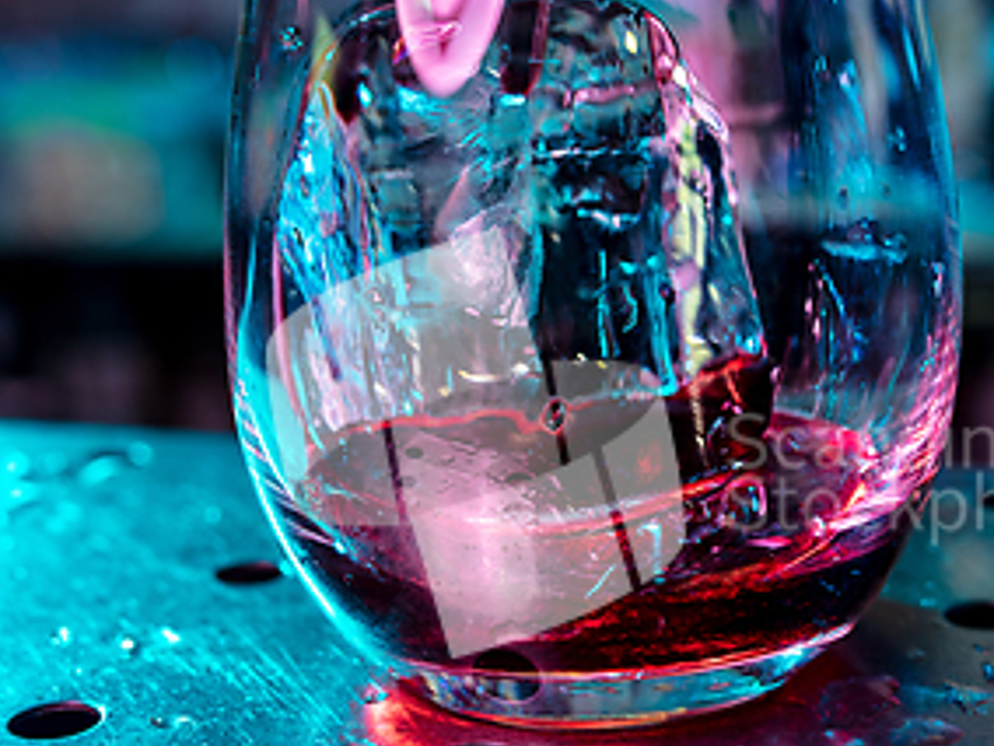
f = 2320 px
Operator: I want to know how far the thick glass tumbler @ (x=589, y=306) is from the camera. (Unit: centimetres) Round it. Leave out the unit.
Robot: 27
Operator: distance from the thick glass tumbler @ (x=589, y=306) to the glass base @ (x=614, y=691)? (Unit: centimetres) Round it. Leave out the unit.
Robot: 4
Operator: Estimate the real-world distance between the surface at (x=428, y=320) and the surface at (x=365, y=698). (Unit: centimetres) Round it. Leave out the unit.
Robot: 5
